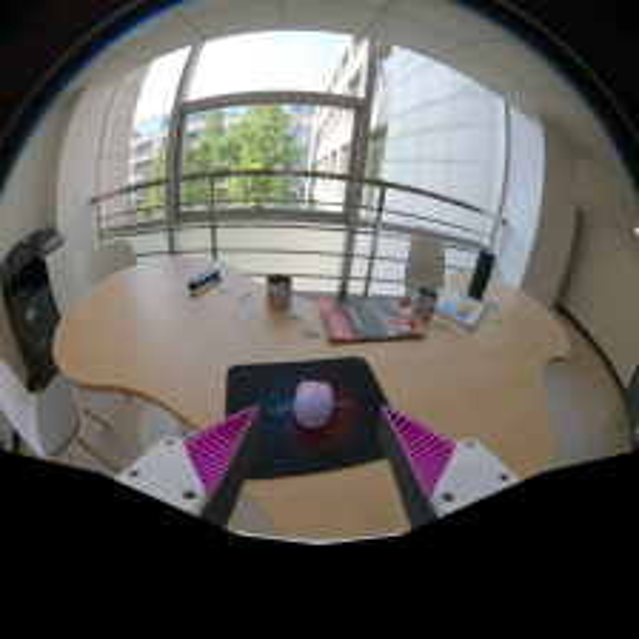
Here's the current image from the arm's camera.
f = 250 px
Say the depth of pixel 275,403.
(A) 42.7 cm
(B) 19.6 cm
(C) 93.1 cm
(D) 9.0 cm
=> (A) 42.7 cm
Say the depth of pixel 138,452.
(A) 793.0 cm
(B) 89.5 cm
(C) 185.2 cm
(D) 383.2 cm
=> (B) 89.5 cm
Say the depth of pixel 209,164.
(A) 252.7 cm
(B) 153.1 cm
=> (B) 153.1 cm
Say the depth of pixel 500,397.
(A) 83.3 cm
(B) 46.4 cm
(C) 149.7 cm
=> (B) 46.4 cm
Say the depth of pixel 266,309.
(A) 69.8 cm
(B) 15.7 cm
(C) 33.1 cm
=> (A) 69.8 cm
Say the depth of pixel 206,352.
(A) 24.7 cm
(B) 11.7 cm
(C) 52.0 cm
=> (C) 52.0 cm
